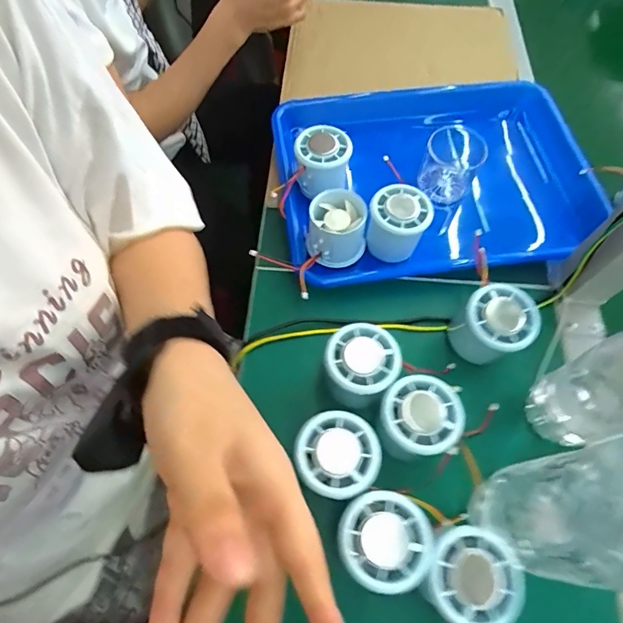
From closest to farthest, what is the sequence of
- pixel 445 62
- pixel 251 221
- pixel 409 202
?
pixel 409 202
pixel 445 62
pixel 251 221

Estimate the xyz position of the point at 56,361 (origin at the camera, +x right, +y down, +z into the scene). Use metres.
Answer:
(-0.158, 0.031, 0.262)

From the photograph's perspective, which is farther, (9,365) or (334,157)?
(334,157)

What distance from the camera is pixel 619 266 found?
344 millimetres

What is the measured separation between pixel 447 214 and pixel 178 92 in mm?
372

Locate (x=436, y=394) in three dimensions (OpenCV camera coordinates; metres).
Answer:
(0.092, 0.061, 0.311)

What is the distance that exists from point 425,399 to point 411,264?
0.528 feet

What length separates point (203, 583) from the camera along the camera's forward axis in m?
0.197

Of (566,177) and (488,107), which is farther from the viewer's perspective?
(488,107)

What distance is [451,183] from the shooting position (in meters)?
0.459

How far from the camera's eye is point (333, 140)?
16.32 inches

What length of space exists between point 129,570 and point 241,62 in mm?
692

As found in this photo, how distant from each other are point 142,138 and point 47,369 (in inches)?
7.68

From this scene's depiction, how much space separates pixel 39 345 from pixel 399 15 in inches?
27.58

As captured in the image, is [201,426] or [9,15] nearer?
[201,426]

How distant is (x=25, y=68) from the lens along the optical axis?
0.721 ft

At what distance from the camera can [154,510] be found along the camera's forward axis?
47.4cm

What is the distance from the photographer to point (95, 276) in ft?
0.912

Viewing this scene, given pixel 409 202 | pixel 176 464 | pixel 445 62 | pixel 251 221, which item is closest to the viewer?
pixel 176 464

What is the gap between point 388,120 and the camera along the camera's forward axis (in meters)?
0.511

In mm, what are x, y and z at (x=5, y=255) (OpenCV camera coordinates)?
(-158, -29, 219)

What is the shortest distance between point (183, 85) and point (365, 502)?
0.524 meters

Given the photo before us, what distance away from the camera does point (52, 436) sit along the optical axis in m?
0.274
